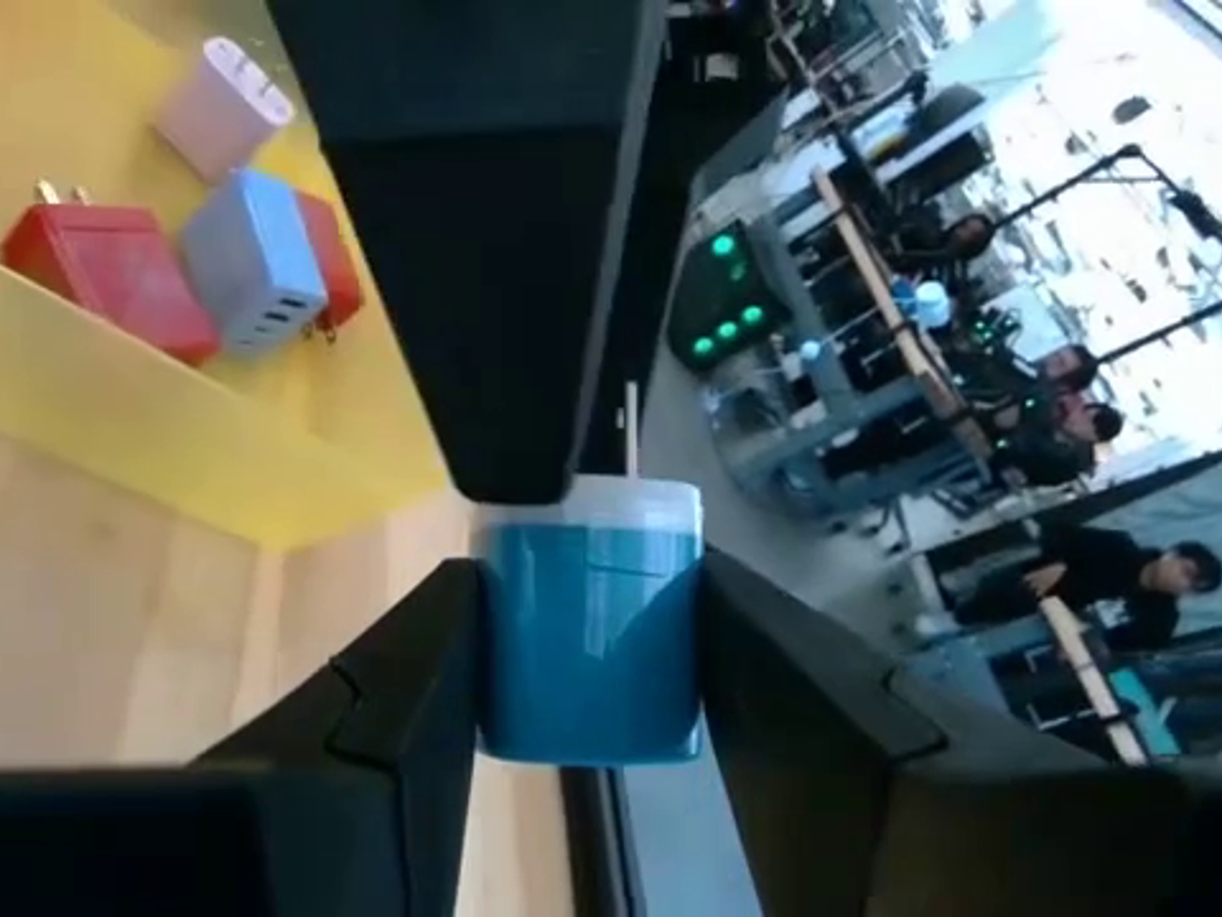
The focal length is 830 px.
(1) Considering only width, is the pale pink block near x=225, y=110 too wide to pass between fingers opened to 7 cm?
Solution: No.
(2) The yellow tray near x=3, y=92 is fixed in place; which horizontal direction should the pale pink block near x=225, y=110 be shifted to reach it?
Solution: Left.
